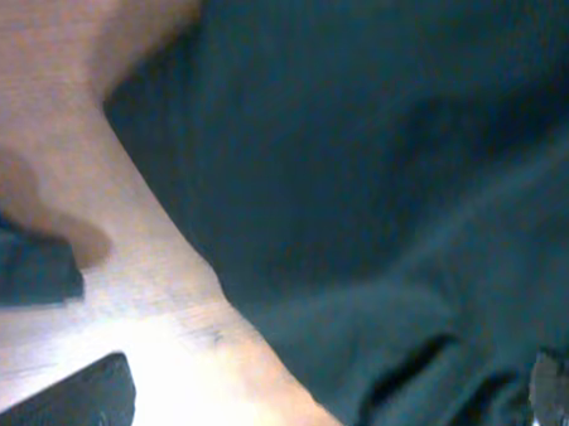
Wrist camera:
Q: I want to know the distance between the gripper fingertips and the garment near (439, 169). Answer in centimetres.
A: 17
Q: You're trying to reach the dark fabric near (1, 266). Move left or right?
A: left
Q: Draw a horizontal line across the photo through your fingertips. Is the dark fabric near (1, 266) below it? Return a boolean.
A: False
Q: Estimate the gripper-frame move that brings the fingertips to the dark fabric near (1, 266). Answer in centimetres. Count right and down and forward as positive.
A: (-17, 4, 11)
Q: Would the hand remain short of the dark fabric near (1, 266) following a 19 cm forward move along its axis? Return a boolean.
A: False
